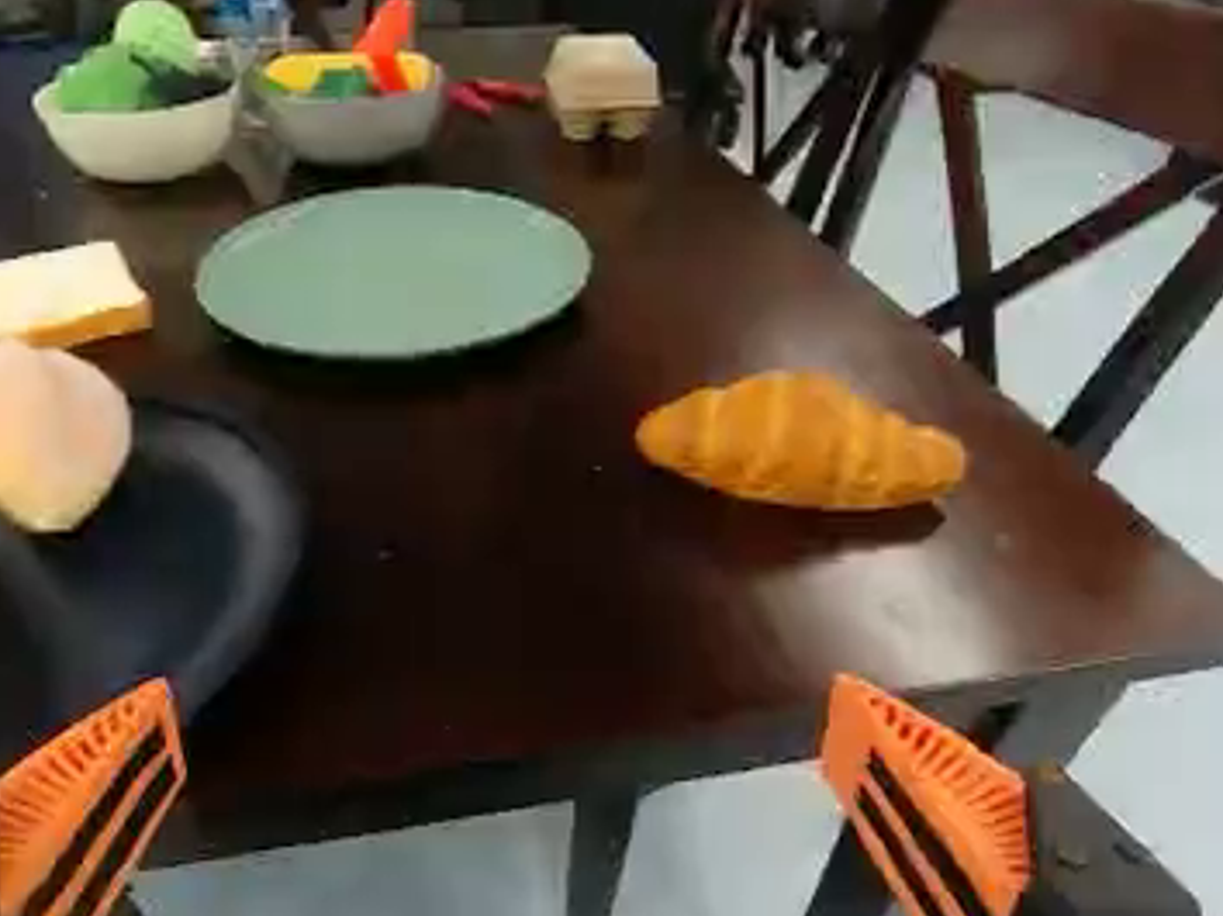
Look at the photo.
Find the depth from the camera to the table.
362 millimeters
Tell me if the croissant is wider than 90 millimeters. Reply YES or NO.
NO
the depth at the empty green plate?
539 millimeters
